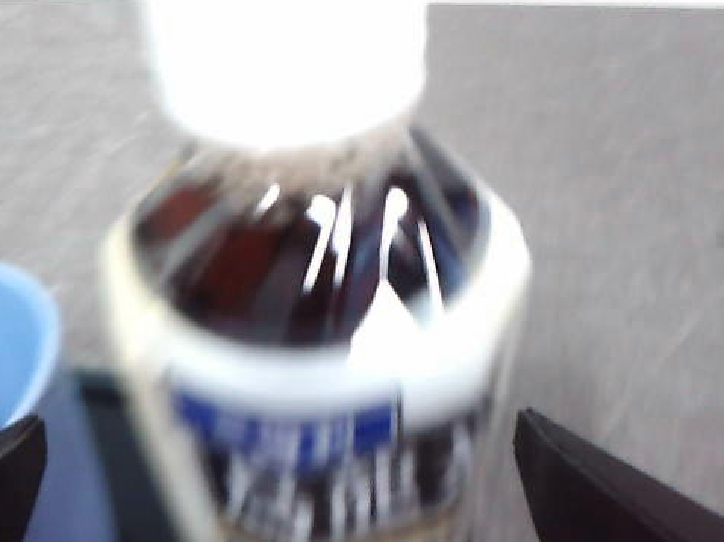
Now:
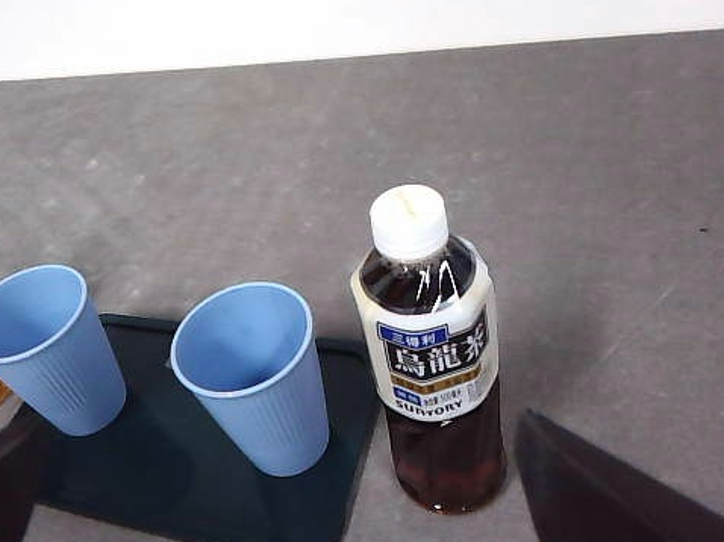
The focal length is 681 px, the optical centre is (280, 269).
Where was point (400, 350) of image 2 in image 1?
[242, 462]
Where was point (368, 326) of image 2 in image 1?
[141, 379]
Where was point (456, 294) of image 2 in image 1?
[435, 294]
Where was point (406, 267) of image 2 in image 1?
[276, 184]
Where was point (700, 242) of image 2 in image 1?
[720, 257]
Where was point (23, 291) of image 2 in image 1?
out of view
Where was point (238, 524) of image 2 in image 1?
out of view
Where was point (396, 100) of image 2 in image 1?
hidden
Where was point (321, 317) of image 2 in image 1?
hidden
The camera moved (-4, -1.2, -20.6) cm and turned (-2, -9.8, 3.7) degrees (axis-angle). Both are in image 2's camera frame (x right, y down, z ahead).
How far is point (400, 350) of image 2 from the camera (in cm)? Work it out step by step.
In image 1: (242, 462)
Lens distortion: small
Corrected for the turn = (242, 462) rotated by (2, 9.8, -3.7) degrees = (370, 436)
Shift in y = 436 − 350 = 86 px
Pixels from centre = 436 − 269 = 167 px
Depth = (focal length × move down − pixels from centre × move ahead) ÷ shift = (681 × (-1.2) − 167 × (-20.6)) ÷ 86 = (-817.2 − (-3440.2)) ÷ 86 = 2623 ÷ 86 = 30.5 cm
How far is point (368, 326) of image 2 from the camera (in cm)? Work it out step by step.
In image 1: (141, 379)
Lens distortion: small
Corrected for the turn = (141, 379) rotated by (2, 9.8, -3.7) degrees = (266, 358)
Shift in x = 266 − 368 = -102 px
Pixels from centre = 266 − 280 = -14 px
Depth = (focal length × move right − pixels from centre × move ahead) ÷ shift = (681 × (-4) − (-14) × (-20.6)) ÷ (-102) = (-2724 − 288.4) ÷ (-102) = -3012.4 ÷ (-102) = 29.5 cm
